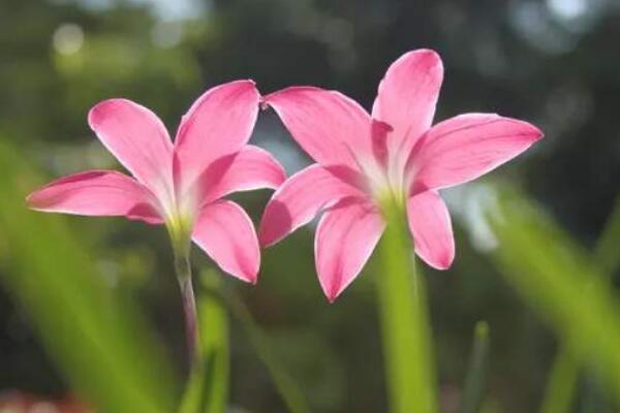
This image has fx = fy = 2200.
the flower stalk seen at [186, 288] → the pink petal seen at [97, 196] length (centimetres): 3.2
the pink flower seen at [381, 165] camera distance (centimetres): 54.1
